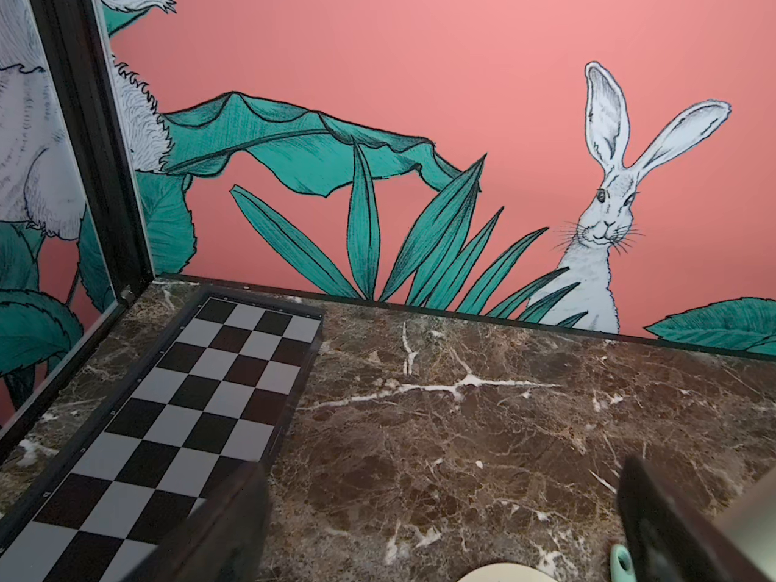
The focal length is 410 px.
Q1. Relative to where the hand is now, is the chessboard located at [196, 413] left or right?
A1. left

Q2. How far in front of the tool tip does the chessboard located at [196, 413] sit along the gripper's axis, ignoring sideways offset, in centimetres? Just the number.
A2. 15.9

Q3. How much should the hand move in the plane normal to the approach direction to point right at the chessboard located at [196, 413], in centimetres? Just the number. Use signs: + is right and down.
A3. -18.1, 15.2

